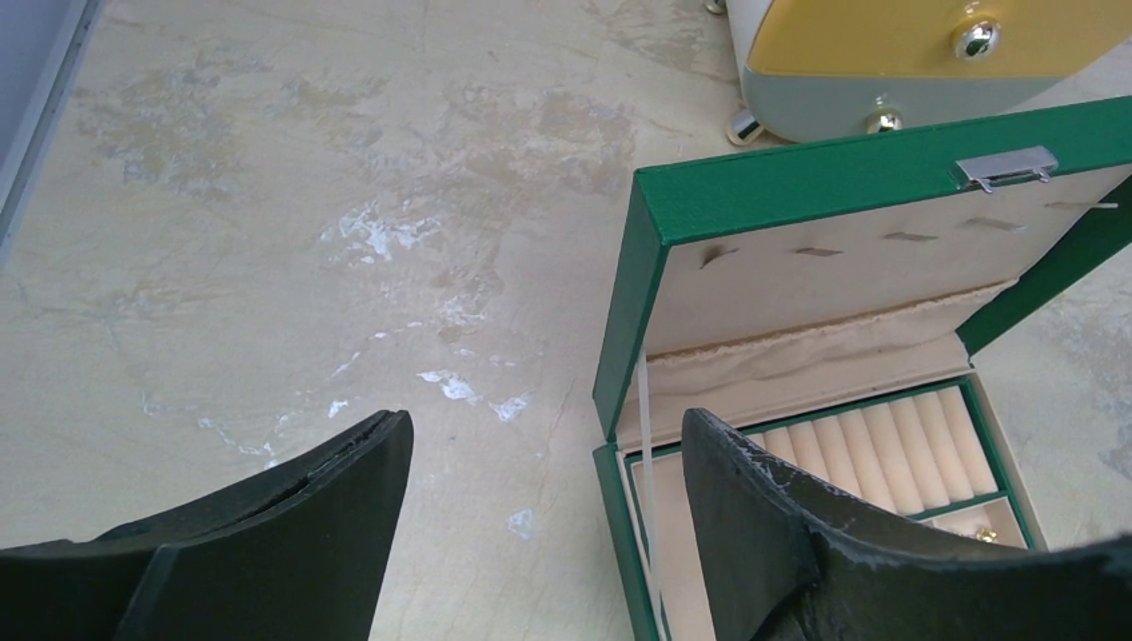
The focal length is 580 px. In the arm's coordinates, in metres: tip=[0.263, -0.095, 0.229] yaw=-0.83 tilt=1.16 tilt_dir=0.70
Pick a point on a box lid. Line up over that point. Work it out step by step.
Box lid: at (752, 261)
Going straight down, the gripper lands at: (526, 478)
Error right in the image ≈ 0.079 m
Error up in the image ≈ 0.069 m
Image right, in the arm's axes = (cos(yaw), sin(yaw)) = (cos(-0.83), sin(-0.83)) = (0.675, -0.738)
Image up, in the arm's axes = (-sin(yaw), cos(yaw)) = (0.738, 0.675)
Move = error right × image right + error up × image up = 0.079 × (0.675, -0.738) + 0.069 × (0.738, 0.675) = (0.104, -0.012) m
Target = tip + move = (0.263, -0.095) + (0.104, -0.012) = (0.367, -0.107) m
Length of the move = √(0.104² + (-0.012)²) = 0.105 m
Lined up already (within 0.02 m)? 0.105 ≥ 0.02, so no
